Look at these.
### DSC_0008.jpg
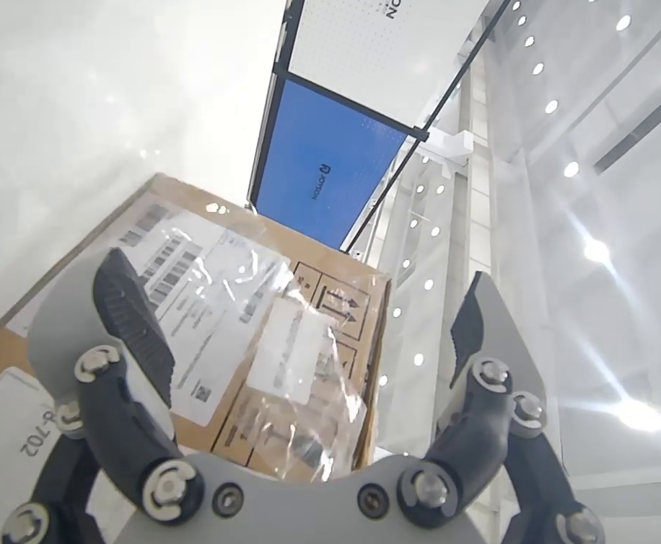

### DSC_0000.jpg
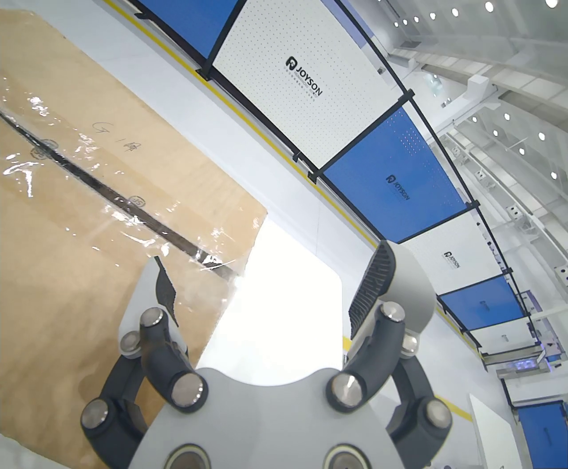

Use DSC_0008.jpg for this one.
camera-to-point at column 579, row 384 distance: 442.1 cm.
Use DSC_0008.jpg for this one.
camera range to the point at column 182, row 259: 17.9 cm.
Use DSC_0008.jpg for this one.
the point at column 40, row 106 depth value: 10.8 cm.
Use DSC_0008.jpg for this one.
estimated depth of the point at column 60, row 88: 11.2 cm.
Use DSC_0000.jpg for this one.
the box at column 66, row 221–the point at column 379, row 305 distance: 16.3 cm.
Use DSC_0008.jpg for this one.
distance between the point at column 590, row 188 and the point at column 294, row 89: 451.6 cm.
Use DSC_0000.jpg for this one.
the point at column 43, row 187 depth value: 11.4 cm.
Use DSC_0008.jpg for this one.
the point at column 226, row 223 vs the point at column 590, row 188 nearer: The point at column 226, row 223.
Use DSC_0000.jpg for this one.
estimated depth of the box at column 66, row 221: 11.4 cm.
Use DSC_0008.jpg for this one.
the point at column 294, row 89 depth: 228.1 cm.
